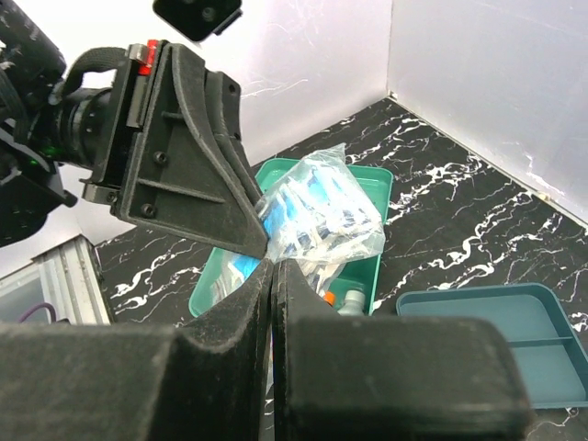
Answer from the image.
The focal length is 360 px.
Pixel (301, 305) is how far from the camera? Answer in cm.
9 centimetres.

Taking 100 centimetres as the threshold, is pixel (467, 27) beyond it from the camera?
No.

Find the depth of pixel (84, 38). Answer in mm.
488 millimetres.

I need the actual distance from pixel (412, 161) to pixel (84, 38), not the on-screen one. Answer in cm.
58 centimetres.

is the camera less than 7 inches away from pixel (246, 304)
Yes.

